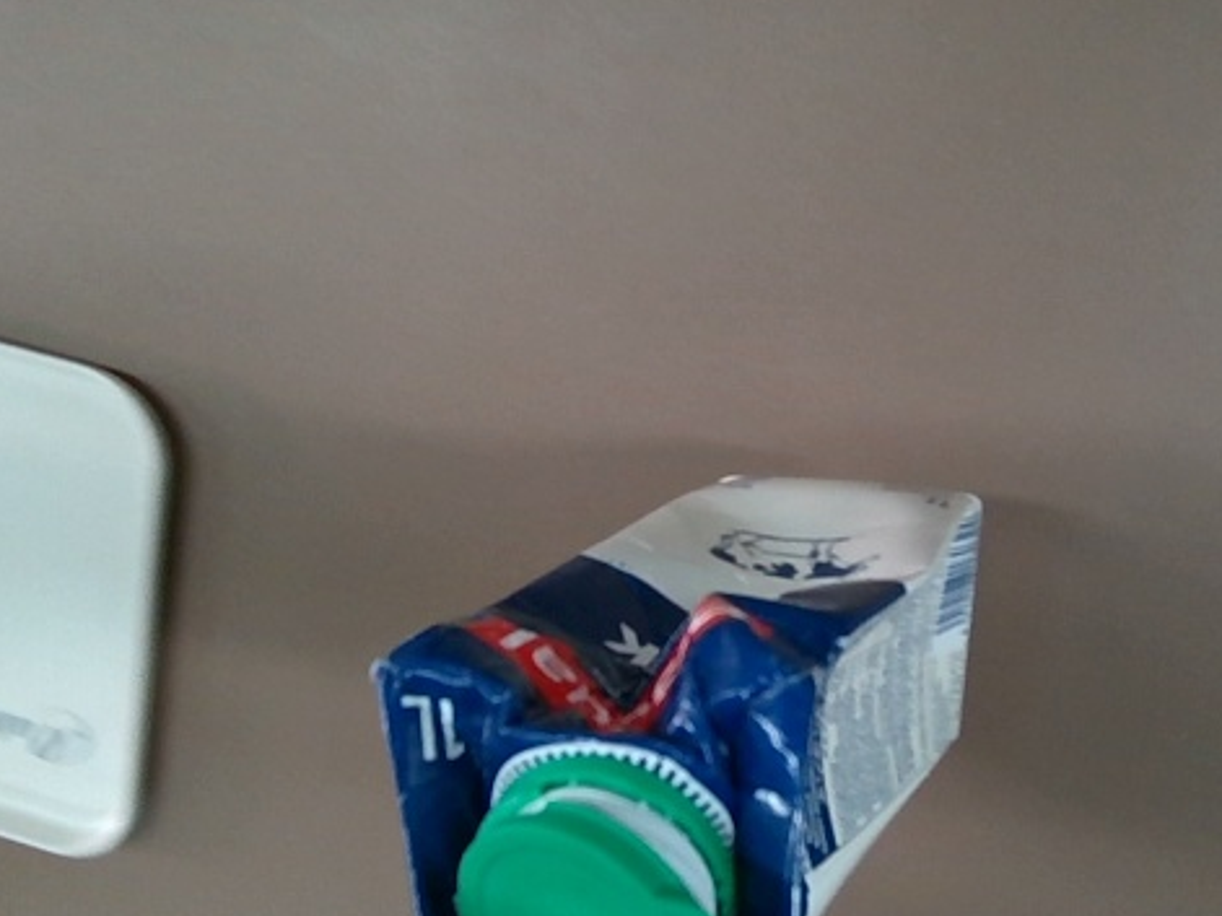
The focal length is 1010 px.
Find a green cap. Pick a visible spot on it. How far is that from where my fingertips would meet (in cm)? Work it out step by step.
Where the fingertips would meet: at (630, 891), depth ≈ 16.4 cm
Green cap: at (577, 904), depth ≈ 10.2 cm
Ahead = object depth - fingertip depth = 10.2 - 16.4 = -6.2 cm
Right of the fingertips ≈ -0.1 cm
Down from the fingertips ≈ -2.1 cm
Total distance = √(ahead² + right² + down²) = √((-6.2)² + (-0.1)² + (-2.1)²) = 6.5 cm
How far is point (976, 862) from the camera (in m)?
0.383
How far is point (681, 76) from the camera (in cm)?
32.6
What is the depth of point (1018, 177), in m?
0.319
